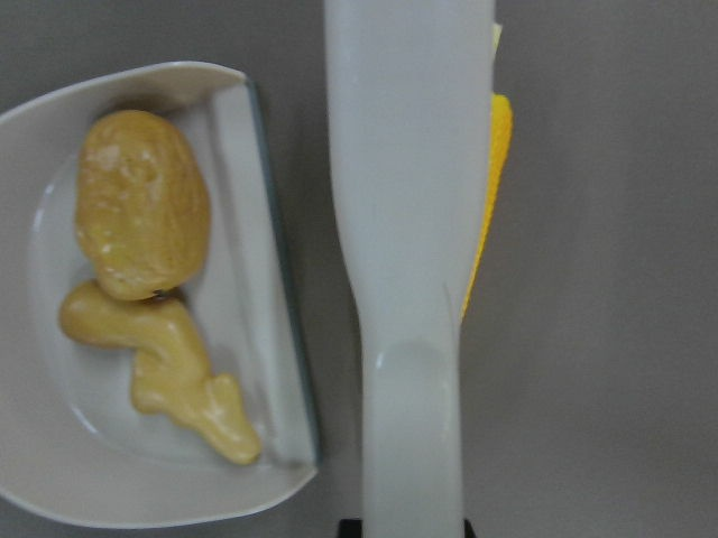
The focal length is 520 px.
Question: Which is closest to the camera between point (485, 142) and point (306, 472)?
Answer: point (485, 142)

Question: Tell me the distance between the camera and point (369, 141). Answer in millimetres. Leave out the unit.
Answer: 118

Question: At what distance from the camera does point (512, 212) appear (millimetres)? Leave out the unit.
Answer: 261

Question: Estimate depth: point (159, 17). Answer in millimetres. Leave out the unit.
Answer: 276

Question: Point (156, 137) is how far from the camera (millimetres)? Leave out the unit.
Answer: 241

